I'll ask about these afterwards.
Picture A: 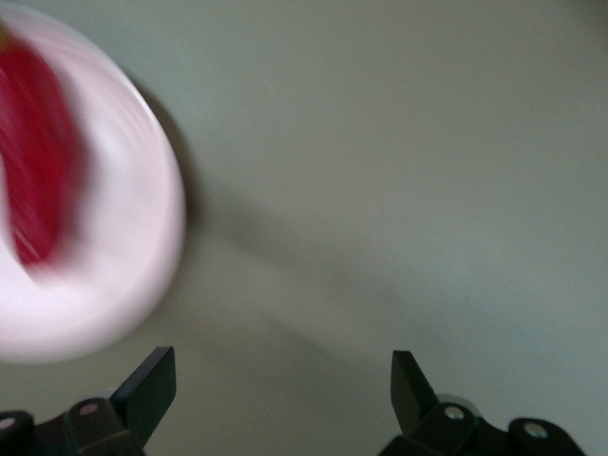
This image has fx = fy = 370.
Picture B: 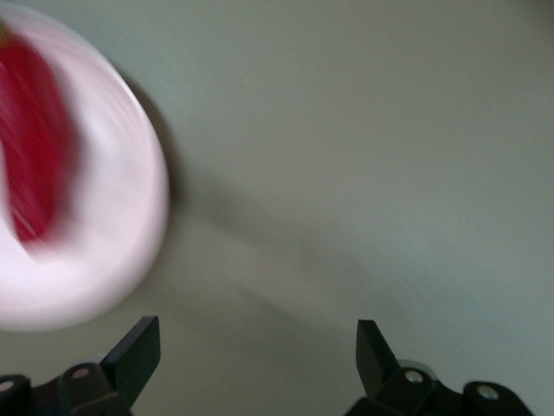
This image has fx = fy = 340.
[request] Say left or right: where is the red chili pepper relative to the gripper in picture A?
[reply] left
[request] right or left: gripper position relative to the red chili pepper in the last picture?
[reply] right
